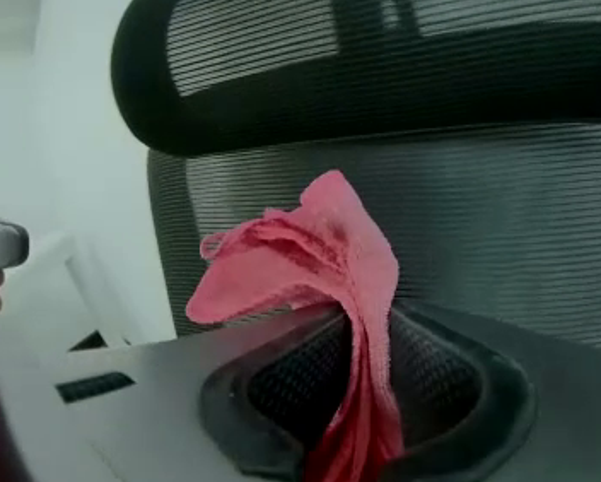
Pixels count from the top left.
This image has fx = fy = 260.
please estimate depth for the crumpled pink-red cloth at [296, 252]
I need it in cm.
Around 12.1 centimeters.
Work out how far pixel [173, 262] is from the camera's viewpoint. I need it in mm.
The depth is 291 millimeters.
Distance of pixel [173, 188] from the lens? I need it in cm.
Roughly 28.2 centimeters from the viewpoint.
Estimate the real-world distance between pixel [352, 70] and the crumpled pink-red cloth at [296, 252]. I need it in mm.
I get 96 millimeters.
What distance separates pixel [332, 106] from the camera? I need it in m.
Close to 0.134 meters.
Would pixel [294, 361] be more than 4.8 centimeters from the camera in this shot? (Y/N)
Y
